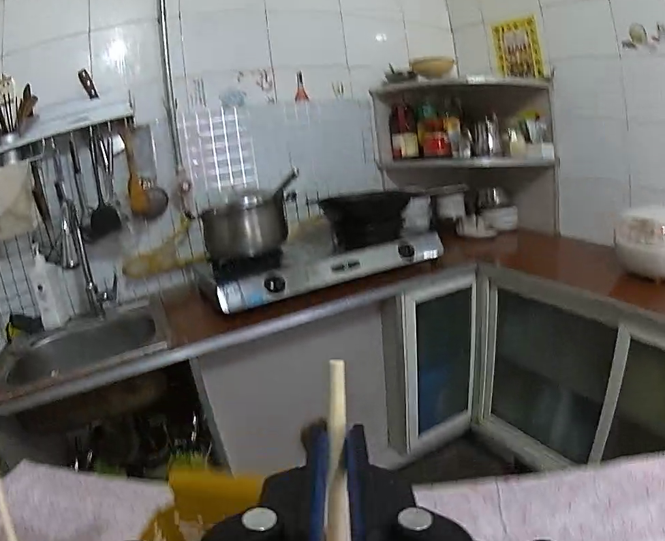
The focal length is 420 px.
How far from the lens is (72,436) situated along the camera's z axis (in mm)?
1159

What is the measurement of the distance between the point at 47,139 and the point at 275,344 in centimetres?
99.3

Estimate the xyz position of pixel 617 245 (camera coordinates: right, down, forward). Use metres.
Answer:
(0.836, -0.103, 1.032)

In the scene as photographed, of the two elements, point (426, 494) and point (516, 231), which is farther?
point (516, 231)

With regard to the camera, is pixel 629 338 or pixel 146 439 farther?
pixel 146 439

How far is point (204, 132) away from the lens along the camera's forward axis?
4.563 feet

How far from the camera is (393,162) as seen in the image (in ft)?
5.591

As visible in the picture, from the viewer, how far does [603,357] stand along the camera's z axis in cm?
94.6

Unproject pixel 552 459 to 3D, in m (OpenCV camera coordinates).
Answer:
(0.728, 0.594, 1.134)

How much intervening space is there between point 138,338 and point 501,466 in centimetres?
130.1

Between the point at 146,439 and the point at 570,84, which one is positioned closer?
the point at 146,439

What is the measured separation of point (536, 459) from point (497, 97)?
144.1 centimetres

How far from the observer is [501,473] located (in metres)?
1.301

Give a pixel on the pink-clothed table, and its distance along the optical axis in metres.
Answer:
(639, 535), 0.288 metres

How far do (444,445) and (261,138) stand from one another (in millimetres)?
1363

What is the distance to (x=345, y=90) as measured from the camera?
64.14 inches

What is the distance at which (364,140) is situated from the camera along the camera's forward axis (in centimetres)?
171.4

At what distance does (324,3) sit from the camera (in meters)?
1.505
